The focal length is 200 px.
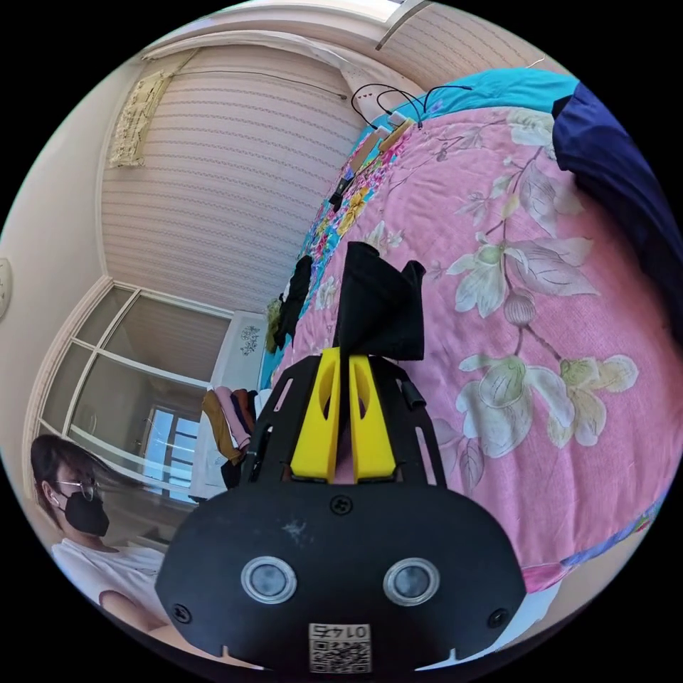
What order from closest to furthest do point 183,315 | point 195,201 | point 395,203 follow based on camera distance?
point 395,203 → point 195,201 → point 183,315

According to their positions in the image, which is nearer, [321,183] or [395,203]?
[395,203]

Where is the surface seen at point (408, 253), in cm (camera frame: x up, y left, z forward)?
(14.8, -10.0, 27.9)

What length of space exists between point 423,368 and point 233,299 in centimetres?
209.9

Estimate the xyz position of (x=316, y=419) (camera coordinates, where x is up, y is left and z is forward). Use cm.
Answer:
(-2.7, 1.1, 7.5)

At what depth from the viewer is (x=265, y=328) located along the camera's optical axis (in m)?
1.89

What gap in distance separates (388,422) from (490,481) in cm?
12.9

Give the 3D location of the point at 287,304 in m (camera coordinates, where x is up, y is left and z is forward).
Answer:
(0.265, 0.329, 1.127)

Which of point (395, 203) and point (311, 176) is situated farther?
point (311, 176)

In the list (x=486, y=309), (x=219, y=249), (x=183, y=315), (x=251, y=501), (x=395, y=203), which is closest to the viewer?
(x=251, y=501)

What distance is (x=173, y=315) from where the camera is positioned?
1.74 meters

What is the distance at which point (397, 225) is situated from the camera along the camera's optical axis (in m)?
0.31

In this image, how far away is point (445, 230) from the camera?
0.703 feet

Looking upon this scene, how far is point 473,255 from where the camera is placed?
0.556 ft

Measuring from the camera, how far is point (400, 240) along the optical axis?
0.30 metres

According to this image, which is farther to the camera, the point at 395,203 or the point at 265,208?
the point at 265,208

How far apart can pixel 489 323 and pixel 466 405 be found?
0.07 meters

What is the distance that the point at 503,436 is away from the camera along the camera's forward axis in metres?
0.12

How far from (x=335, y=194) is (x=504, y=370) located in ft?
3.22

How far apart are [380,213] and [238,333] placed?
5.852ft

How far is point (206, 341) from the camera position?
197.6cm

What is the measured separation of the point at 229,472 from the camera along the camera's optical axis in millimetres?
809
